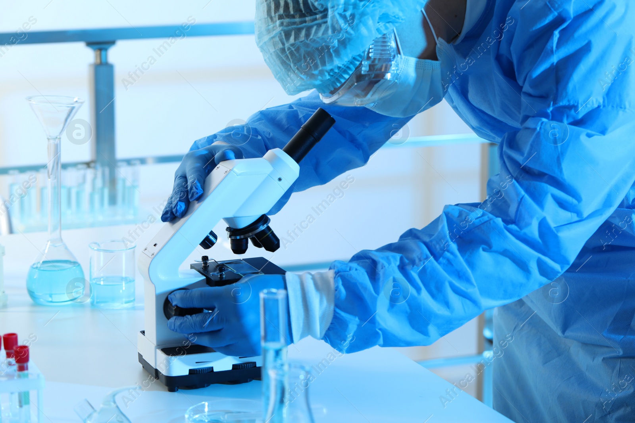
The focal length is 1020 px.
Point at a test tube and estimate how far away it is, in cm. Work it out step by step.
Position in the image: (81, 192)
Opposite edges: (81, 164), (81, 220)
Size in pixels = 220 - 164 = 56 px
Actual size ~ 11.5 cm
Distance from the camera = focal length * actual size / size in pixels = 1020 * 11.5 / 56 = 209.5 cm
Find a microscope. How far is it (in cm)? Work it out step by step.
Position in the image: (192, 230)
Opposite edges: (158, 378), (318, 108)
Size in pixels = sqrt((318 - 158)**2 + (378 - 108)**2) = 314 px
Actual size ~ 36.0 cm
Distance from the camera = focal length * actual size / size in pixels = 1020 * 36.0 / 314 = 116.9 cm
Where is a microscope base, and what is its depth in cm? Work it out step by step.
Position in the image: (191, 368)
Opposite edges: (139, 361), (260, 372)
Size in pixels = sqrt((260 - 139)**2 + (372 - 361)**2) = 121 px
Actual size ~ 13.9 cm
Distance from the camera = focal length * actual size / size in pixels = 1020 * 13.9 / 121 = 117.2 cm
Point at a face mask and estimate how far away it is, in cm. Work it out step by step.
Position in the image: (411, 85)
Opposite edges: (383, 113), (446, 44)
Size in pixels = sqrt((446 - 383)**2 + (113 - 44)**2) = 93 px
Actual size ~ 11.5 cm
Distance from the camera = focal length * actual size / size in pixels = 1020 * 11.5 / 93 = 126.1 cm
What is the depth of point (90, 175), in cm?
209.4
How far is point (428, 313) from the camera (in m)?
1.09
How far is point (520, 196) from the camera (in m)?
1.08
